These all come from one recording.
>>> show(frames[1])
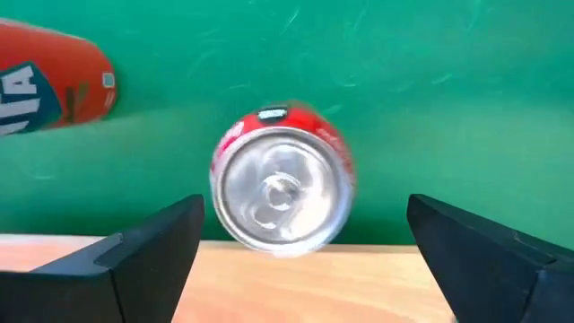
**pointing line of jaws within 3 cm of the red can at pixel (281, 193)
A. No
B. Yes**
B. Yes

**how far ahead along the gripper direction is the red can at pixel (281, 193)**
1.1 cm

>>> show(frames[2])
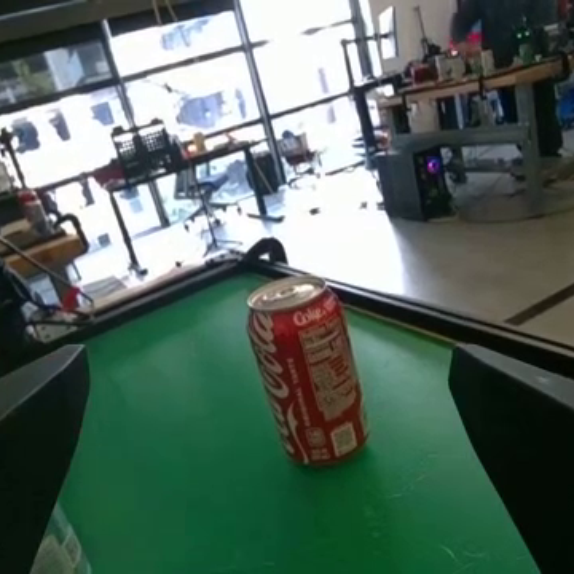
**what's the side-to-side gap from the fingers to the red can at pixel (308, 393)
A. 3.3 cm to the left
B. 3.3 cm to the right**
B. 3.3 cm to the right

